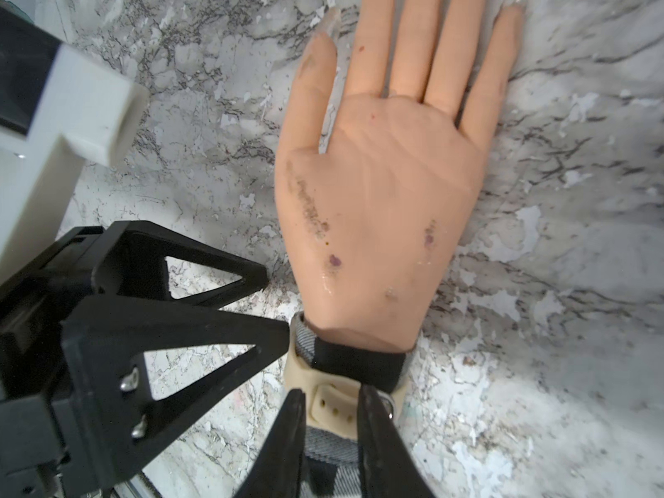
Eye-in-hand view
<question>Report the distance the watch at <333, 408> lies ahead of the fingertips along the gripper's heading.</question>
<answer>0.2 in</answer>
